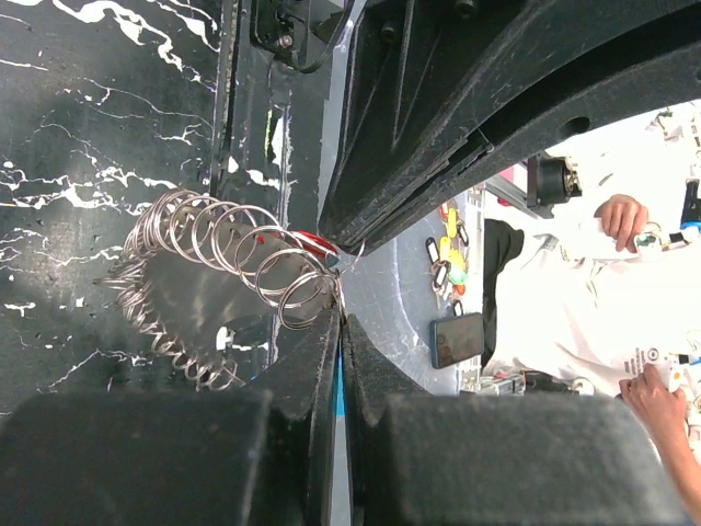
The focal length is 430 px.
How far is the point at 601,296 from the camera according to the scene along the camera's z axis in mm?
976

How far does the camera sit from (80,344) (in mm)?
300

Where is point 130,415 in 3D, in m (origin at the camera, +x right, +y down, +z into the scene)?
(-0.016, 0.011, 0.033)

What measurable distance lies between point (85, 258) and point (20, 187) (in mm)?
59

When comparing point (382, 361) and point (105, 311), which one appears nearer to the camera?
point (382, 361)

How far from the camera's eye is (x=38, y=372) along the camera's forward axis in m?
0.281

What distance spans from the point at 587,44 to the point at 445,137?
39mm

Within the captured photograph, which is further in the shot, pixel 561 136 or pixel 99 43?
pixel 99 43

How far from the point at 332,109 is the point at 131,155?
0.830 feet

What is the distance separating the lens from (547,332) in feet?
3.236

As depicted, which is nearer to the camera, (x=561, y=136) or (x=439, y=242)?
(x=561, y=136)

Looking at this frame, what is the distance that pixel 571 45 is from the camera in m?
0.101

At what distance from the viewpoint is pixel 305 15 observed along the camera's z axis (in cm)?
46.2

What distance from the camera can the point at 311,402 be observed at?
0.236 feet

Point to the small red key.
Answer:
(314, 242)

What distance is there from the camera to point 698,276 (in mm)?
910

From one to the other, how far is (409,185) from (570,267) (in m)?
1.030

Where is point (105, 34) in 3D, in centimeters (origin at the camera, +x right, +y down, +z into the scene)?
(-17.6, -17.2, 31.6)
